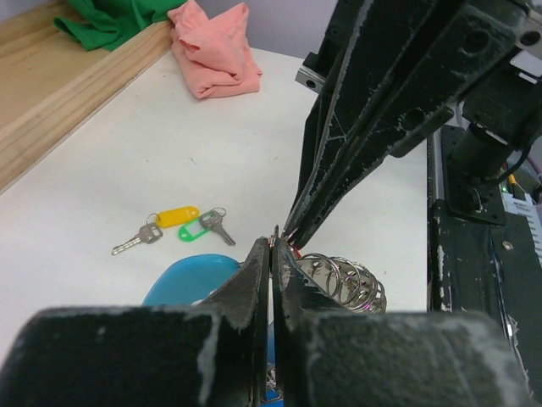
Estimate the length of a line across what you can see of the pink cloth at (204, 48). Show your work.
Actual size ≈ 13.7 cm
Edge pixels: (174, 53), (247, 42)
Apparent size = √((247 - 174)² + (53 - 42)²) = 74 px
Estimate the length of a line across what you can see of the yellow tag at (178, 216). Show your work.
Actual size ≈ 4.8 cm
Edge pixels: (155, 221), (199, 212)
Apparent size = √((199 - 155)² + (221 - 212)²) = 45 px
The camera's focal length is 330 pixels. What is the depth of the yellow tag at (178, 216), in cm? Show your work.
Distance = focal length · actual size / apparent size = 330 · 4.8 / 45 = 35.2 cm
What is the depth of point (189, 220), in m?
0.367
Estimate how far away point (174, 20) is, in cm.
59.6
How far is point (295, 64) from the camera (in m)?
0.643
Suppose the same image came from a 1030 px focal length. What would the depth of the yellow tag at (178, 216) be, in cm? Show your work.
Distance = focal length · actual size / apparent size = 1030 · 4.8 / 45 = 109.9 cm
